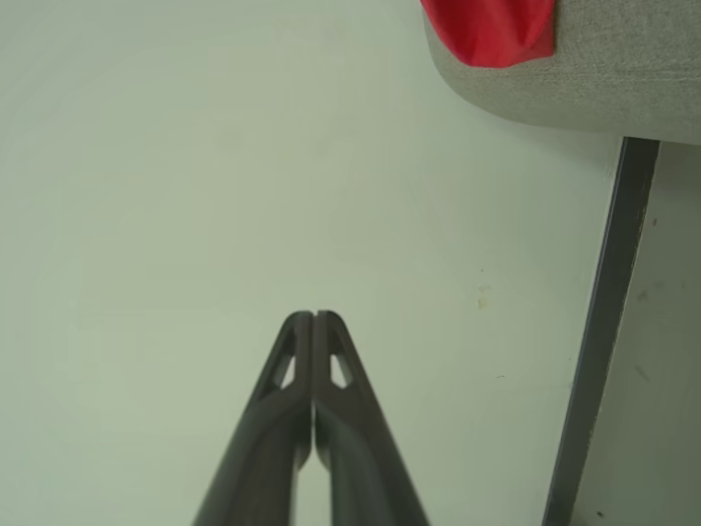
camera depth of the spot at (162, 261) (cm) ... 56.7
real distance the spot at (581, 287) to the spot at (382, 83) (cm) ... 38.8
the spot at (382, 83) camera distance (cm) ... 54.0
Euclidean the spot at (585, 442)–the spot at (162, 261) (cm) ... 70.5
spatial distance the spot at (440, 289) to the spot at (666, 225) (cm) ... 28.7
estimated depth of the spot at (440, 289) (cm) ... 64.0
distant one of the spot at (585, 442), the spot at (666, 225) ... spot at (585, 442)
camera depth of the spot at (427, 261) (cm) ... 62.2
